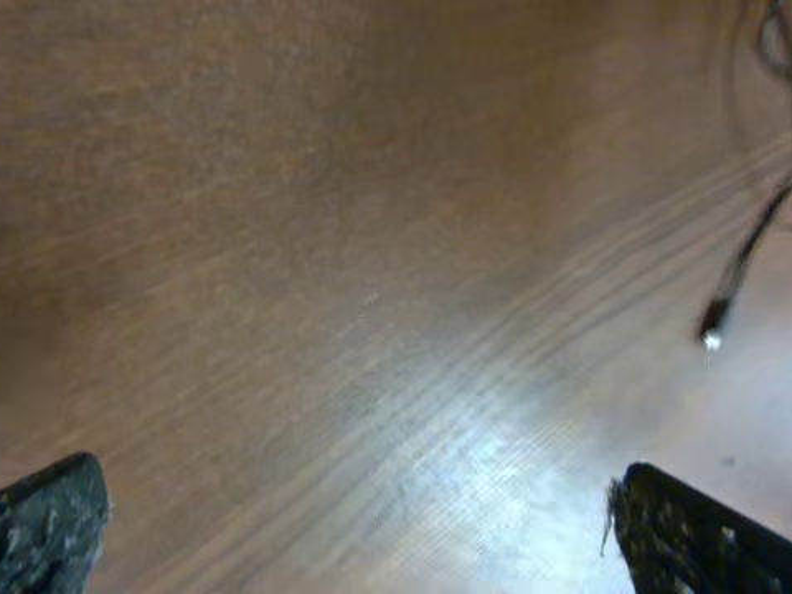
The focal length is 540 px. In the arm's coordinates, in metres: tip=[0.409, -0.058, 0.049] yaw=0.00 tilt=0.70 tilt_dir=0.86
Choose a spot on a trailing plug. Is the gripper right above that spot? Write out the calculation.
Trailing plug: pixel (713, 330)
Spot straight below the gripper: (261, 427)
Gap right in the image ≈ 0.239 m
Gap up in the image ≈ 0.028 m
Image right, in the arm's axes = (cos(yaw), sin(yaw)) = (cos(0.00), sin(0.00)) = (1.000, 0.000)
Image up, in the arm's axes = (-sin(yaw), cos(yaw)) = (0.000, 1.000)
Move = gap right × image right + gap up × image up = 0.239 × (1.000, 0.000) + 0.028 × (0.000, 1.000) = (0.239, 0.028) m
New position = tip + move = (0.409, -0.058) + (0.239, 0.028) = (0.648, -0.030) m
Distance to move = √(0.239² + 0.028²) = 0.241 m
Lined up (within 0.02 m)? 0.241 ≥ 0.02, so no
